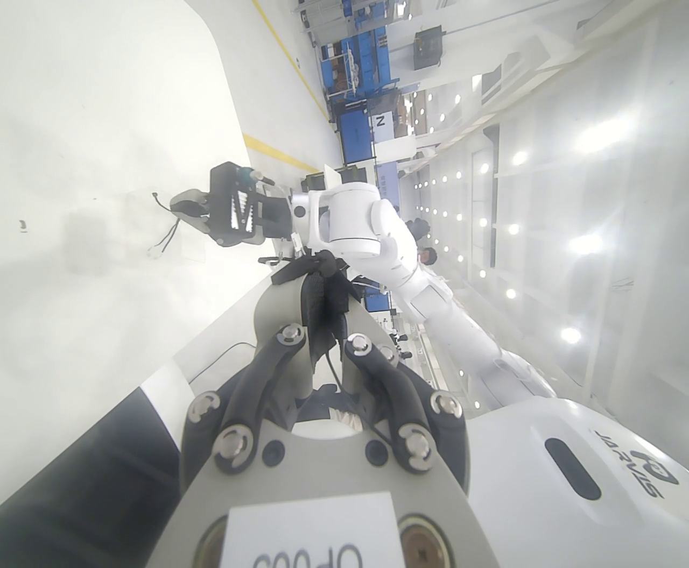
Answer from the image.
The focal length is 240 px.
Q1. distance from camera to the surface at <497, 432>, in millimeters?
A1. Approx. 362mm.

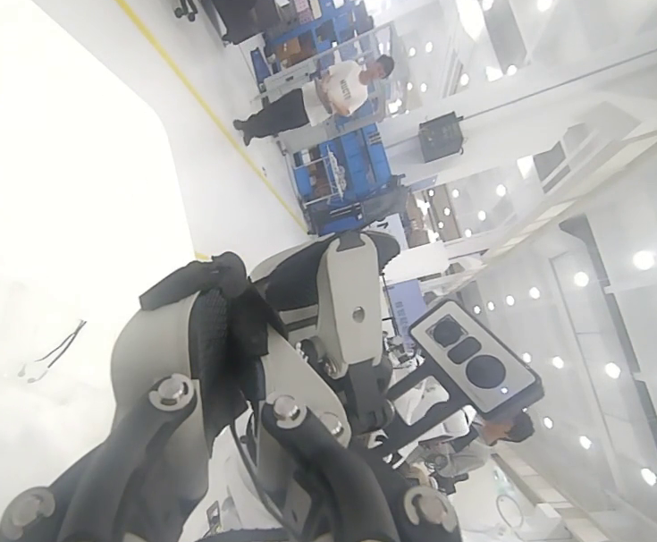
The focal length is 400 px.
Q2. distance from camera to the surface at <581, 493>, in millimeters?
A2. Approx. 6240mm.

